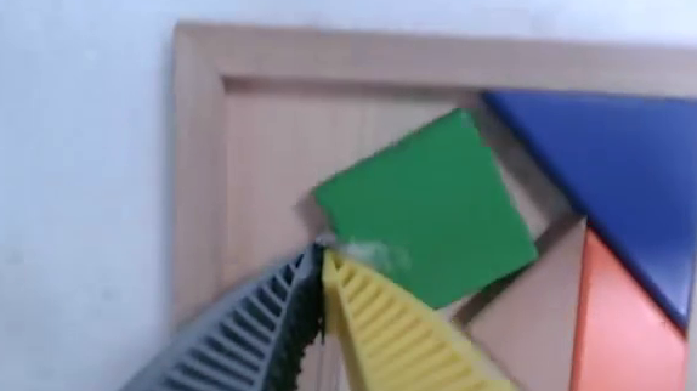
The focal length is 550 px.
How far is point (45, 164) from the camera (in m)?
0.116
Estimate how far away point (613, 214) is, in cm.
11.3
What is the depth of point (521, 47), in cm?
11.0
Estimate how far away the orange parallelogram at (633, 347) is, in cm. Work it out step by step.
Actual span ≈ 2.5 cm
Edge pixels: (574, 341), (687, 353)
Span in pixels = √((687 − 574)² + (353 − 341)²) = 114 px
Depth = focal length × actual span / span in pixels = 550 × 2.5 / 114 = 12.1 cm
